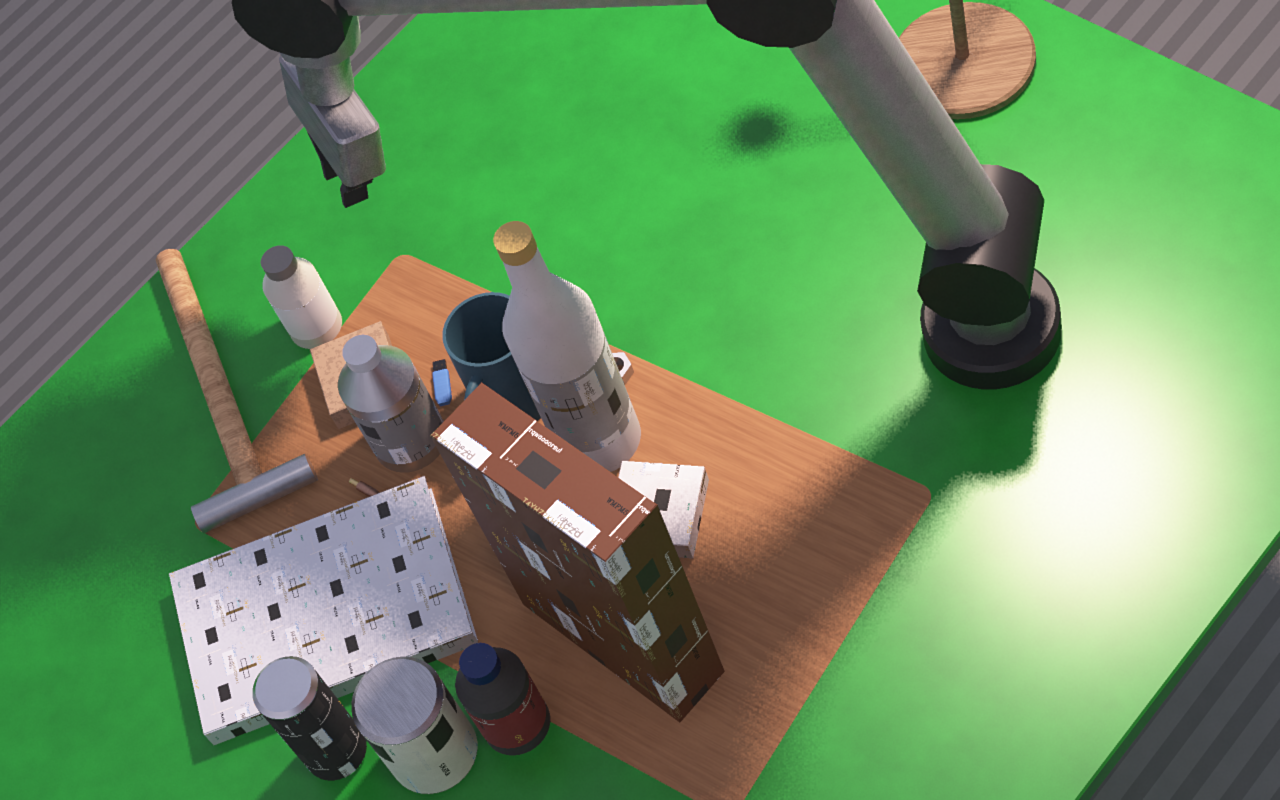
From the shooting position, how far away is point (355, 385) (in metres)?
1.863

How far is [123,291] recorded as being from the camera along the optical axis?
3.090 metres

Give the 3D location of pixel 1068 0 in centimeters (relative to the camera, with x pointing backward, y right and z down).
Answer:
(-302.1, 58.4, -54.4)

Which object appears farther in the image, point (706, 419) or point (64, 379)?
point (64, 379)

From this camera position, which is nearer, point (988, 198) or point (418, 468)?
point (988, 198)

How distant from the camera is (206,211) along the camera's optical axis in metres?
3.136

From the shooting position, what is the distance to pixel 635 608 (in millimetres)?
1613

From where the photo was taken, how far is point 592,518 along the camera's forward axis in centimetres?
156.1

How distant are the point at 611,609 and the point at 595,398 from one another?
0.240 m

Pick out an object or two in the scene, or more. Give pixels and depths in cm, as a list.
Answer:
- plug (363, 487): 194.5 cm
- can (309, 718): 171.5 cm

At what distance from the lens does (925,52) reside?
2067 millimetres

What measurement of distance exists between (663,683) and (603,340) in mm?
285

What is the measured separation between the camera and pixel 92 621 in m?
1.940

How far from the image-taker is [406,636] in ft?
6.041

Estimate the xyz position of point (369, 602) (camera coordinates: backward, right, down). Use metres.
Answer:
(-1.866, -0.228, 0.170)

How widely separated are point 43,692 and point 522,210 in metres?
0.614

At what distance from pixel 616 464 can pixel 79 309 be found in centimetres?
141.7
